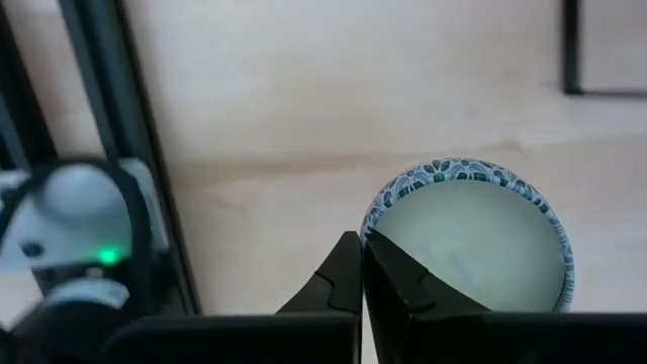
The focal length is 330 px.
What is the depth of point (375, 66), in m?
0.178
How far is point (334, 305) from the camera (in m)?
0.061
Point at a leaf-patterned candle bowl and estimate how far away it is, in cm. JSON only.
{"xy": [439, 171], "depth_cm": 11.1}
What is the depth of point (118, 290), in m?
0.154
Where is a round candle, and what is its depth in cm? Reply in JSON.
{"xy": [470, 229], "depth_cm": 11.9}
